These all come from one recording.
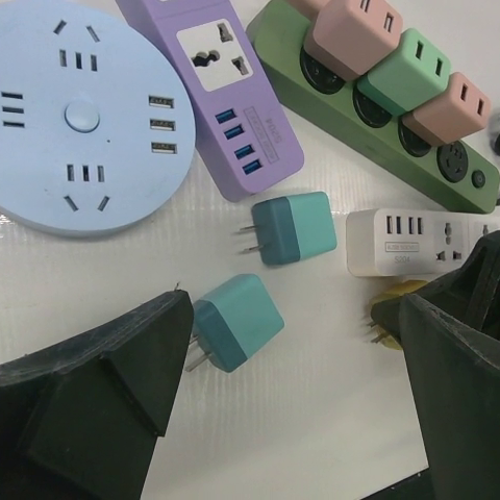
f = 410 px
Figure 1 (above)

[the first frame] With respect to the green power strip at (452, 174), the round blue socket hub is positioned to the left in the frame.
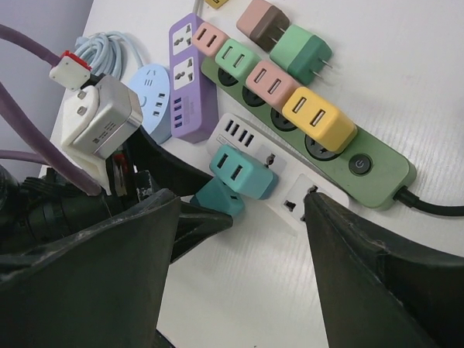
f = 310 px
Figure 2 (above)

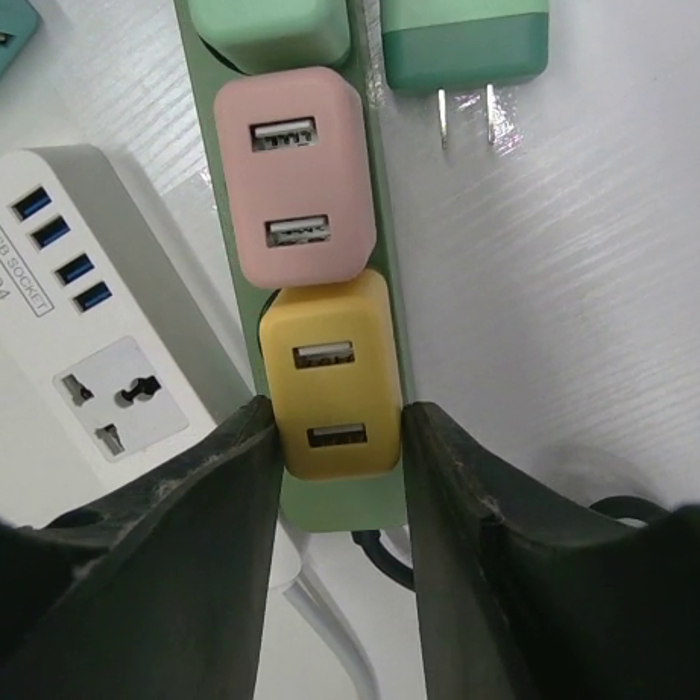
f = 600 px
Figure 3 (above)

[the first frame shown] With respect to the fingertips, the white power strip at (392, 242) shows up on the right side of the frame.
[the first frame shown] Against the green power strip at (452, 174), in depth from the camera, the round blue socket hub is closer.
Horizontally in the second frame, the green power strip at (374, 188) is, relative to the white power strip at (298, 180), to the right.
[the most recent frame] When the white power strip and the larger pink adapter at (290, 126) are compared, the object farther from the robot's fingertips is the white power strip.
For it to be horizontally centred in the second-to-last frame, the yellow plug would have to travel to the left.
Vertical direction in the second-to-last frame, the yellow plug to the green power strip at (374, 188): down.
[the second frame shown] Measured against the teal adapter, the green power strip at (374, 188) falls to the right in the image.
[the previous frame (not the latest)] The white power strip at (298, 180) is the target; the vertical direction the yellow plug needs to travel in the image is down.
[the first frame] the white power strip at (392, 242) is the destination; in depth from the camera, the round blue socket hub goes farther
